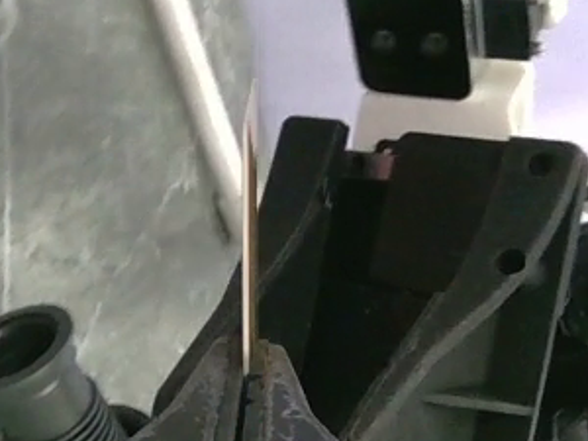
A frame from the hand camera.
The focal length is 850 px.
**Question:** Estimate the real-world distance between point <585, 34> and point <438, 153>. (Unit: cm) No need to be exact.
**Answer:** 56 cm

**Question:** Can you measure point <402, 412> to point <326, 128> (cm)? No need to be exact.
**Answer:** 10 cm

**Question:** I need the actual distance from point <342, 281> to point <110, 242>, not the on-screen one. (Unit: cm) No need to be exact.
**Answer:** 28 cm

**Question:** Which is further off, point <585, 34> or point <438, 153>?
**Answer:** point <585, 34>

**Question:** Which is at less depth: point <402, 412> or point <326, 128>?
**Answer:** point <402, 412>

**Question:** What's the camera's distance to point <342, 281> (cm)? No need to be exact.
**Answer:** 26 cm

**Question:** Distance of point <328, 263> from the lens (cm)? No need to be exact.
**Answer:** 26 cm

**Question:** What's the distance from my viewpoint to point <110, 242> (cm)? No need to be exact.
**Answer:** 51 cm

